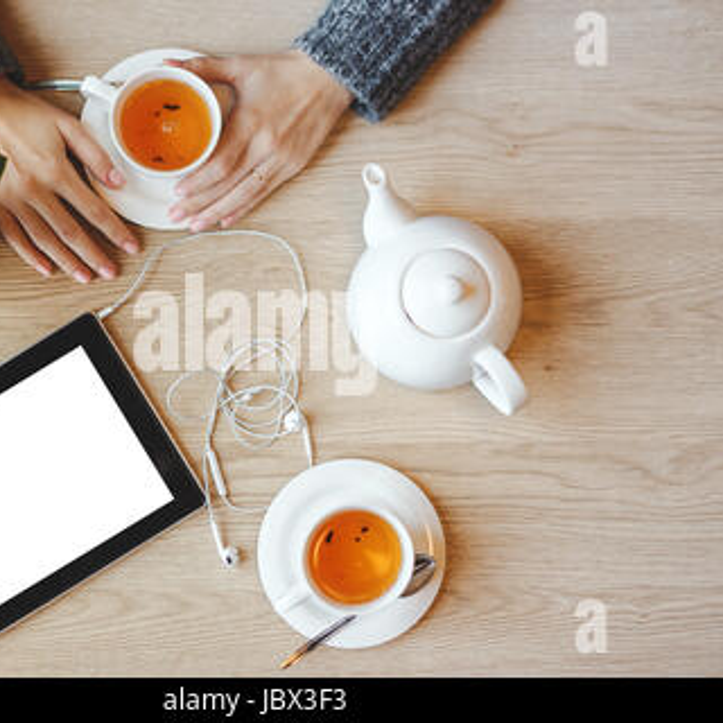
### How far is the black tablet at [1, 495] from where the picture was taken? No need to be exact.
75 centimetres

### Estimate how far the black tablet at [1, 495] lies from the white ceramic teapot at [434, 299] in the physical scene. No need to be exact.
35 centimetres

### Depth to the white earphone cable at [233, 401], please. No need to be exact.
77 centimetres

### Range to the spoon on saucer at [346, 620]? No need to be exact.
72 centimetres

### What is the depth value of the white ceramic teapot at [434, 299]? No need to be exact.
66 centimetres

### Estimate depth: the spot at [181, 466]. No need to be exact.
76 centimetres

